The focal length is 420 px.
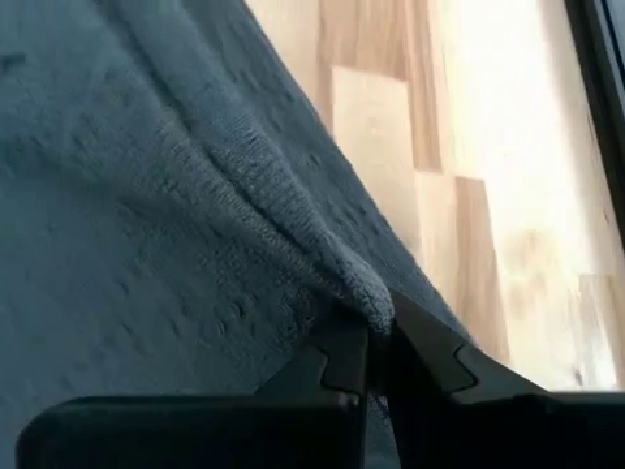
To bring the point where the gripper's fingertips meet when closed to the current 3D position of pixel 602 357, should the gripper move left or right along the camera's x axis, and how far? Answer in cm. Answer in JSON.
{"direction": "right", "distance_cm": 13.5}

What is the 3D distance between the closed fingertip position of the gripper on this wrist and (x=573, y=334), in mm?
160

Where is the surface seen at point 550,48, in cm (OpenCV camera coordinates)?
(16.3, -12.7, 27.9)

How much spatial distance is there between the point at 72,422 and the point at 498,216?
0.725 feet

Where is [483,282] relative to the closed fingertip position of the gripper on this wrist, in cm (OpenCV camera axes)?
(6.8, 0.5, 9.7)

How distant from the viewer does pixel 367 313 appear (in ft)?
0.281

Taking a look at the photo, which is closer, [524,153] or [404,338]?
[404,338]

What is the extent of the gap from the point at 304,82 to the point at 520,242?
5.52 inches

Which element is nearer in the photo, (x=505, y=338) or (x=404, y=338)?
(x=404, y=338)

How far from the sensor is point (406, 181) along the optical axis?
8.25 inches

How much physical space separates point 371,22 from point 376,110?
0.057 m

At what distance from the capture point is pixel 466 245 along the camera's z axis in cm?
20.9

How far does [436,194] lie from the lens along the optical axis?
0.698ft

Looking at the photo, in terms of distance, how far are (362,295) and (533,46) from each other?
267 millimetres

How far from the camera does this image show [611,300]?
0.226 m

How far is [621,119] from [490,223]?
0.395 feet

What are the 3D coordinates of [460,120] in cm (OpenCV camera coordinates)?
(8.3, -6.4, 23.3)

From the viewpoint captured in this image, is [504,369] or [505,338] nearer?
[504,369]

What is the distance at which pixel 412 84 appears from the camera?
0.755 ft

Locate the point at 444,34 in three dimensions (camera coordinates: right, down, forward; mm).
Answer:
(80, -121, 250)

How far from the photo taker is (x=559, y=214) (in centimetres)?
23.4

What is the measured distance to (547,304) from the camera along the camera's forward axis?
0.212m

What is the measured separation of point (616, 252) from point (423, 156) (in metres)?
0.133

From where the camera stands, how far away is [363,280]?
0.097 metres

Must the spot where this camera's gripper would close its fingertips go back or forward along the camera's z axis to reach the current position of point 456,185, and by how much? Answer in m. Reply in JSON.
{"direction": "forward", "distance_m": 0.110}
